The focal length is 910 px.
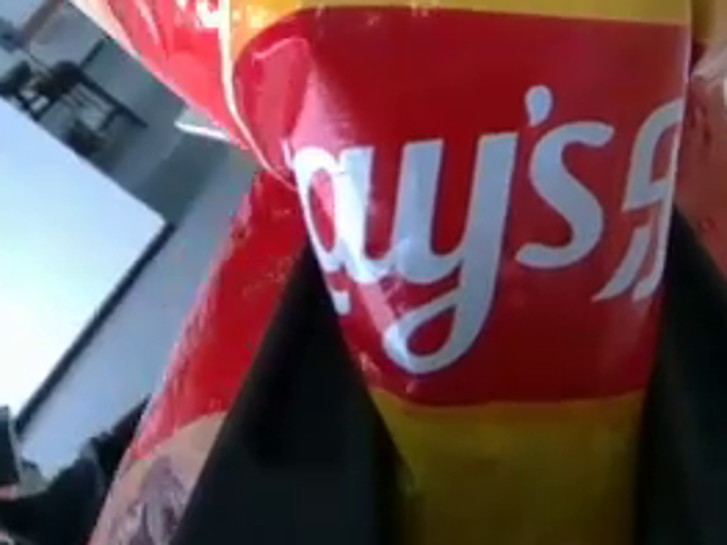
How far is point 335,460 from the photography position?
80 millimetres

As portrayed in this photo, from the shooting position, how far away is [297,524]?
0.243 ft

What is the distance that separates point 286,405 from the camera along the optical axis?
8.5cm

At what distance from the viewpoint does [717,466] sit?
75 millimetres

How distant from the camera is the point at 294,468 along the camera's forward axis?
0.08m

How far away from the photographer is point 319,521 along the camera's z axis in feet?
0.24

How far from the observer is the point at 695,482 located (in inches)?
2.90

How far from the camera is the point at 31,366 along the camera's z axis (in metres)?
3.81

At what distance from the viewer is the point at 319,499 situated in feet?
0.25
